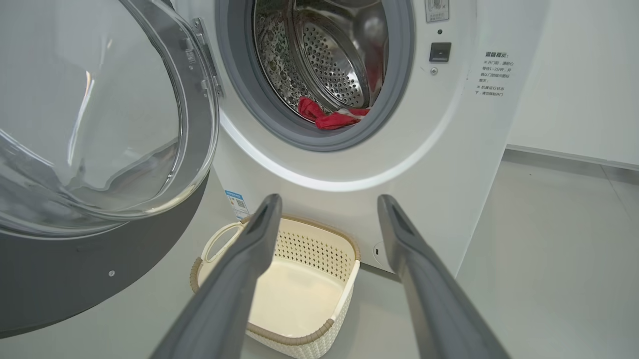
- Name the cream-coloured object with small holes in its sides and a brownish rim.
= A laundry basket.
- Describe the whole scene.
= A white front-loading washing machine stands with its round door open to the left, and a red piece of fabric lies at the front of its metal drum. An empty cream basket with a brownish rim sits on the grey floor below. Two dark gripper fingers reach into view from the bottom.
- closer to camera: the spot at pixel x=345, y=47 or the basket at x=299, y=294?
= basket at x=299, y=294
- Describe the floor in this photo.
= A smooth, light grey floor.
